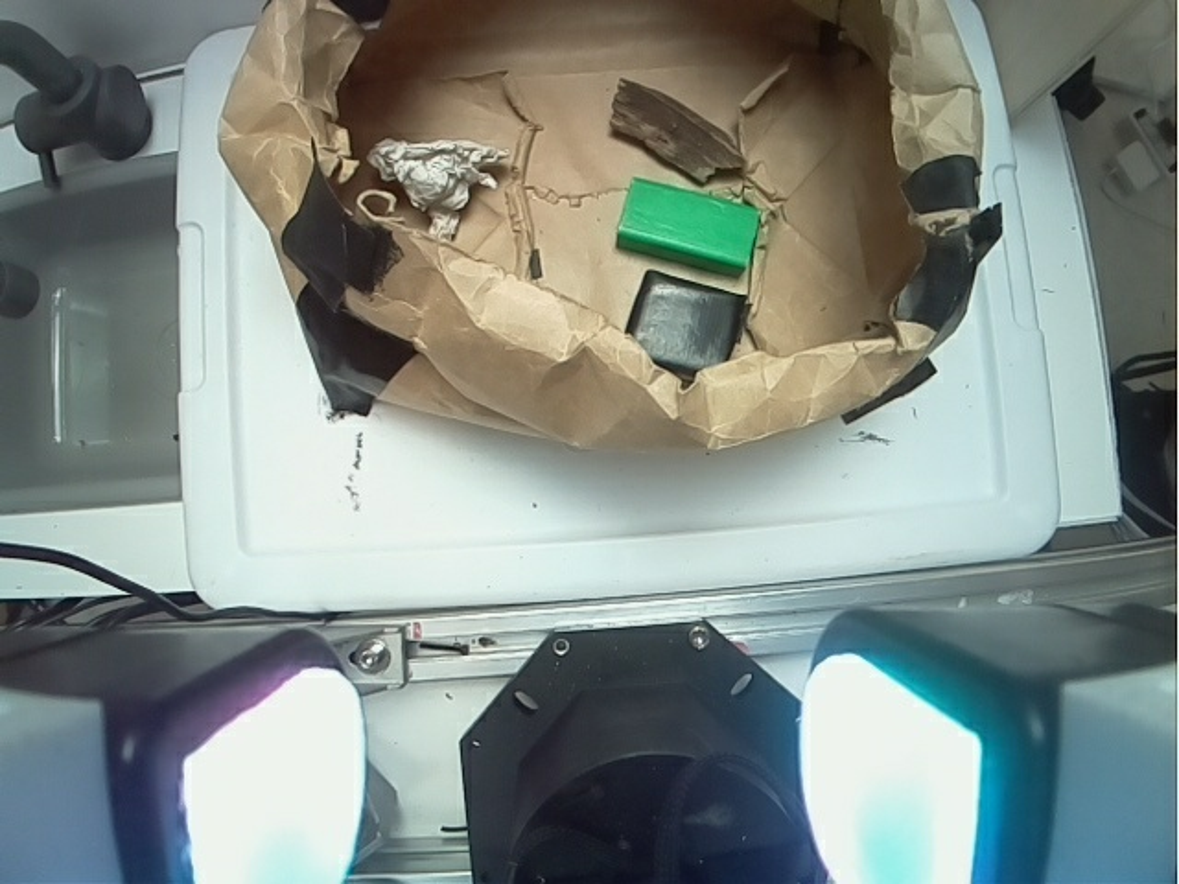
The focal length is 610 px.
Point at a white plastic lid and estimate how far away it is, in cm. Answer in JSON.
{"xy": [608, 507], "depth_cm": 28.5}
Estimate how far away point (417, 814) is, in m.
0.278
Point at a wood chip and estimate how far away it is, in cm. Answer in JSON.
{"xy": [675, 131], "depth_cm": 27.6}
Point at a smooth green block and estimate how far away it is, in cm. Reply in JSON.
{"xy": [689, 225], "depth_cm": 27.1}
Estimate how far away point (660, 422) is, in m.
0.192
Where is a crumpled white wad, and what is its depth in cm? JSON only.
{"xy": [437, 172], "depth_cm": 26.5}
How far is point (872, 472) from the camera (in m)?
0.286
